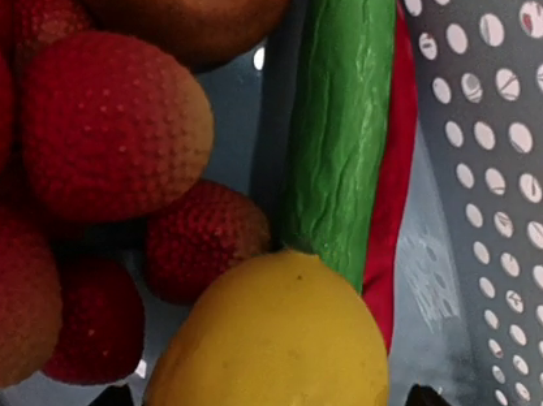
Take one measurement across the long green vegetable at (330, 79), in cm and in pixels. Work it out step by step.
Actual size ≈ 2.3 cm
Edge pixels: (298, 76), (389, 86)
Apparent size = √((389 - 298)² + (86 - 76)²) = 92 px
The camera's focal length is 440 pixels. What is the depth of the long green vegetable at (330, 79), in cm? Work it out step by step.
Distance = focal length × actual size / apparent size = 440 × 2.3 / 92 = 11.0 cm
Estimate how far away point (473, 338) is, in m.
0.17
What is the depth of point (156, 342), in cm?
15.1
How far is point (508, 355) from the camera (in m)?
0.14
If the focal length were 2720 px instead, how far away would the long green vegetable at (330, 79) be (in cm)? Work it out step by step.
Distance = focal length × actual size / apparent size = 2720 × 2.3 / 92 = 68.0 cm
